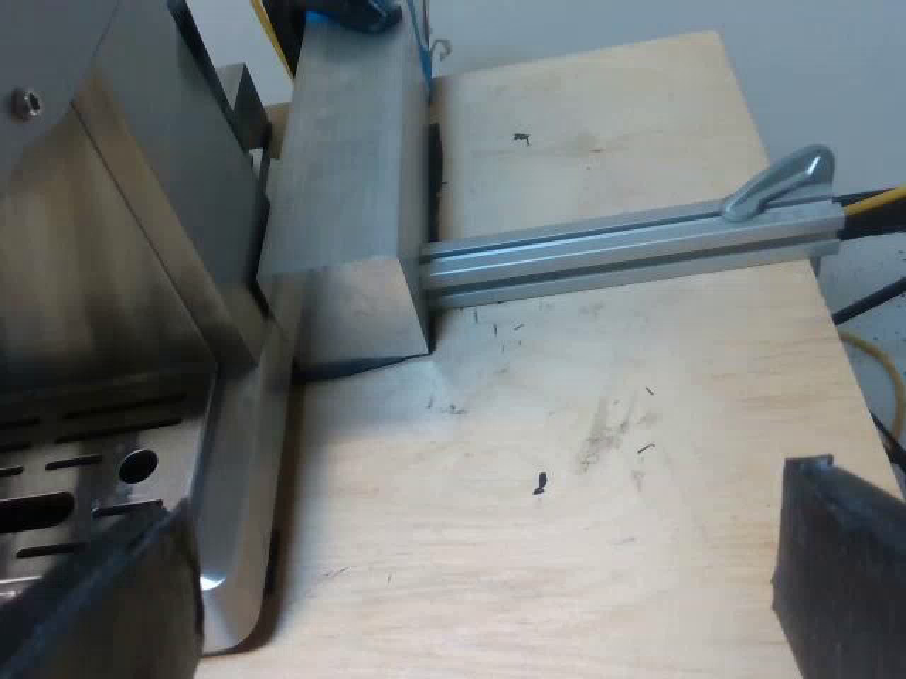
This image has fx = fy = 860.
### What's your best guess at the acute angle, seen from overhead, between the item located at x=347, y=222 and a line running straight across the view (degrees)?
89°

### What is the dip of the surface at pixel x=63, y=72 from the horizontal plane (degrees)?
86°

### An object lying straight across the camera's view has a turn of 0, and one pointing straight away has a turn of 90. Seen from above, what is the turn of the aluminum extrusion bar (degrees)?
1°

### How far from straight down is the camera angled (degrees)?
44°

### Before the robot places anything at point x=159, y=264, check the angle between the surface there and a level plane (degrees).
88°

